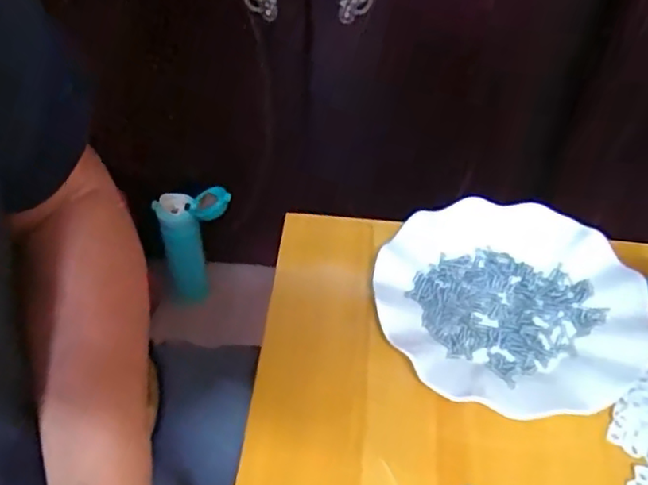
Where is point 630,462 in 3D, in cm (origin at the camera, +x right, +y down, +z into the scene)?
(18.4, 13.4, 40.1)

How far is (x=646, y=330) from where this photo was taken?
441 mm

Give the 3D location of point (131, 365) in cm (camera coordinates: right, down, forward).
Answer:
(-10.7, 6.8, 34.2)

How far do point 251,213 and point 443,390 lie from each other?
0.704 m

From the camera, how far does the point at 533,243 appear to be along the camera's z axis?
0.502 m

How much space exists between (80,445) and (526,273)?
1.123 feet

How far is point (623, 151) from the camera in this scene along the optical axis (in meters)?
0.913

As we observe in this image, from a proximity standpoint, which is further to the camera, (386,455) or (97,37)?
(97,37)

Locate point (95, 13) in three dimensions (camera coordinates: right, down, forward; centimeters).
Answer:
(-31.3, -31.3, 85.4)

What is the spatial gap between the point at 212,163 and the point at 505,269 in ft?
2.046

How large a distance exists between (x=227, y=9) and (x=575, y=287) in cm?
53.7

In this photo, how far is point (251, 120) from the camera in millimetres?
939

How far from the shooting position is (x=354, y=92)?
859 millimetres

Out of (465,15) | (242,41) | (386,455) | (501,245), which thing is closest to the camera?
(386,455)

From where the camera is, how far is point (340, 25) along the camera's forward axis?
779 mm

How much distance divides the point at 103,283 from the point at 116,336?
3.5 cm

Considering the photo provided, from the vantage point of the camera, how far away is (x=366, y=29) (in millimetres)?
776

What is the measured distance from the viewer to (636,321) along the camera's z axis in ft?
1.475

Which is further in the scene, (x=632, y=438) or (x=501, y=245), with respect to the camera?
(x=501, y=245)

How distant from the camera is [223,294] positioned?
108.5cm

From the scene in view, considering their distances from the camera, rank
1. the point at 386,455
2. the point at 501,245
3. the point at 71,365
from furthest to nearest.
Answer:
the point at 501,245 > the point at 386,455 > the point at 71,365

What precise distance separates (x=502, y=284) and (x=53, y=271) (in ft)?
1.040

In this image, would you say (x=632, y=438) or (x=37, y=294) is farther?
(x=632, y=438)
